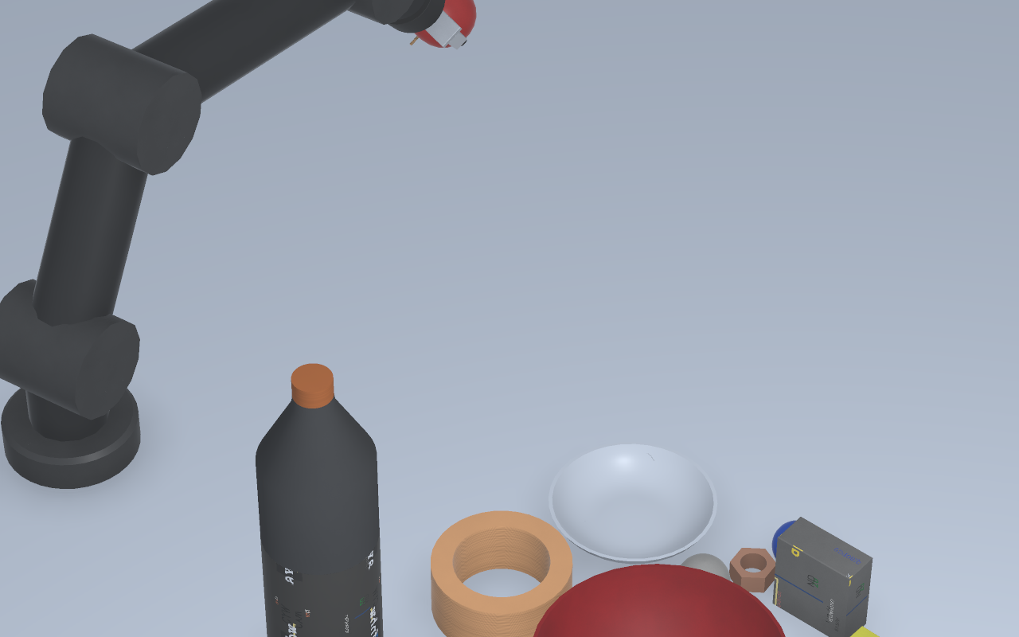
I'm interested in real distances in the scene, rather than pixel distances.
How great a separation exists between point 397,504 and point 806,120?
61.0 cm

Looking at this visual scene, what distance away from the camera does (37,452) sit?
2.808 m

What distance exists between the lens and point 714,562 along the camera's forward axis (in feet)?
8.891

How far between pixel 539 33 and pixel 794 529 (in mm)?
753

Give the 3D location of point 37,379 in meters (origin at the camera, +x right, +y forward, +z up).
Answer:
(-0.374, 2.762, -0.048)

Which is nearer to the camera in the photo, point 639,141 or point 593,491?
point 593,491

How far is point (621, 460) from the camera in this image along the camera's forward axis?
2.829 meters

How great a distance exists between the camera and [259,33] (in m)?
2.809

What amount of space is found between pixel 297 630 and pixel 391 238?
560 mm

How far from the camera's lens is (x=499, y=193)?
3.103m

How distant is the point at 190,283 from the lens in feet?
9.886

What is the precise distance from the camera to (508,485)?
9.288 ft

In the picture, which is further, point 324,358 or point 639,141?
point 639,141

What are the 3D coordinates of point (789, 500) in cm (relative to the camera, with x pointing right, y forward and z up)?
(22.6, 281.8, -14.7)

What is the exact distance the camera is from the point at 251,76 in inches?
127.02

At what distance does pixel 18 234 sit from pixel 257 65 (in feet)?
1.150

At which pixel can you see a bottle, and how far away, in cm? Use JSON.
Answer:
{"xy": [319, 517], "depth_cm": 250.3}

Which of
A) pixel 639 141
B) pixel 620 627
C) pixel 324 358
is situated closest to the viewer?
pixel 620 627
